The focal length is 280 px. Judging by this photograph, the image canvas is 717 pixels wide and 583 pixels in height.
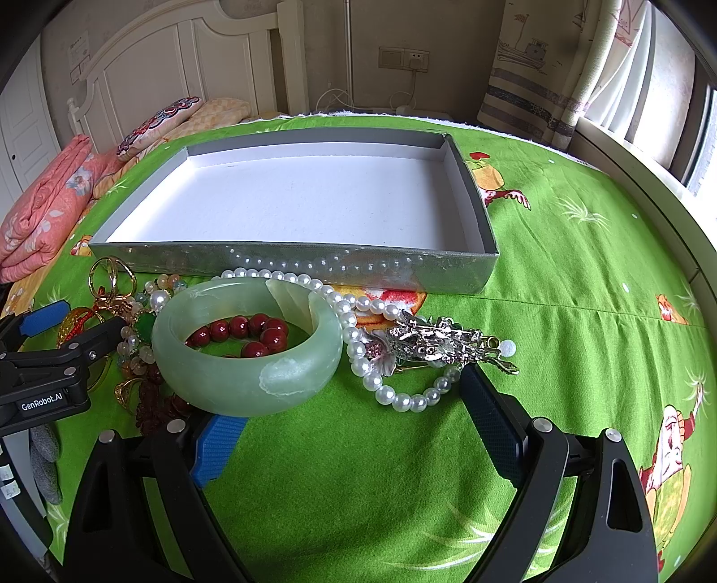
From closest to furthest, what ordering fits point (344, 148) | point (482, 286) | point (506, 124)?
point (482, 286)
point (344, 148)
point (506, 124)

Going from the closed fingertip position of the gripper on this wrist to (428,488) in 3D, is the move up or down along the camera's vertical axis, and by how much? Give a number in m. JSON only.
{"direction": "down", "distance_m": 0.039}

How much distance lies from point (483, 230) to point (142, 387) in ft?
0.656

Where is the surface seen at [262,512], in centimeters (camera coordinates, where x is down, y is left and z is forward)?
(8.7, 4.0, 8.1)

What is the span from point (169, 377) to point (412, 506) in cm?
10.0

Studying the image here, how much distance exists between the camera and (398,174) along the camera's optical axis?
21.9 cm

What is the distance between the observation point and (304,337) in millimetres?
129

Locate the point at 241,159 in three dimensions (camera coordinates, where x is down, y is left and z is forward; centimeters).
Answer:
(-14.6, 12.7, 25.0)

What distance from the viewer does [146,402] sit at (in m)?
0.098

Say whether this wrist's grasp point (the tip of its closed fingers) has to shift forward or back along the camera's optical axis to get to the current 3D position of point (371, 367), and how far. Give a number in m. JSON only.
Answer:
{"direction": "back", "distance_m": 0.020}

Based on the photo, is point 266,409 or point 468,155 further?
point 468,155

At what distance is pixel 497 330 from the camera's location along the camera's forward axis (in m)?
0.130

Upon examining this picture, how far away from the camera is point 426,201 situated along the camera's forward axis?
0.194 m

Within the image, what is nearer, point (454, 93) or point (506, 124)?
point (506, 124)

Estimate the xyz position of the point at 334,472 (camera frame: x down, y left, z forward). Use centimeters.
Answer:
(7.0, 1.0, 9.4)

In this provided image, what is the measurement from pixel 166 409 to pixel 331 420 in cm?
7.9

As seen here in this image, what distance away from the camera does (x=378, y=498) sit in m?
0.086

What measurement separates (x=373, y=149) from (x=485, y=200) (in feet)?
0.374

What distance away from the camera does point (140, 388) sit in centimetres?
10.1

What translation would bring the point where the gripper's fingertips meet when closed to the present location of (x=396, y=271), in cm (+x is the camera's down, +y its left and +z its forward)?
(-4.9, -1.6, 0.1)

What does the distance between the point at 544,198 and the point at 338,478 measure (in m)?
0.278

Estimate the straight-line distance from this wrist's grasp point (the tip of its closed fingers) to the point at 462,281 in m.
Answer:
0.066

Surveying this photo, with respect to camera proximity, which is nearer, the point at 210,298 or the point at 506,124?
the point at 210,298

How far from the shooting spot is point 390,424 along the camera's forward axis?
0.346 feet

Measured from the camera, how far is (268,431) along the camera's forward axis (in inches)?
4.05

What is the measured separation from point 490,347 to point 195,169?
329mm

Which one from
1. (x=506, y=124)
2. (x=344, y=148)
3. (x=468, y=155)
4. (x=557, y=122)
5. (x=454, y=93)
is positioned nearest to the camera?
(x=344, y=148)
